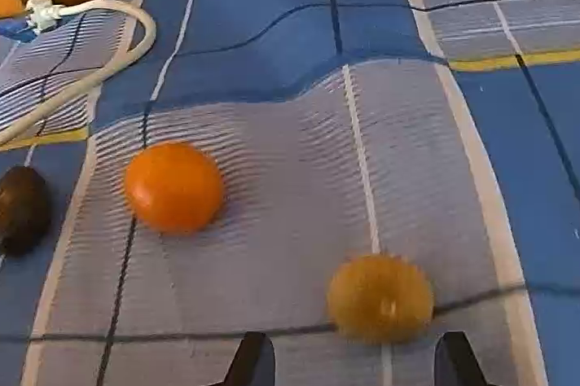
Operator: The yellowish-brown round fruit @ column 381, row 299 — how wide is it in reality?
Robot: Roughly 2.9 cm.
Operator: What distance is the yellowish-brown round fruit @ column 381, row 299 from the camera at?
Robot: Roughly 12.7 cm.
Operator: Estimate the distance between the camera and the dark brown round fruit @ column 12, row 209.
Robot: Roughly 17.7 cm.
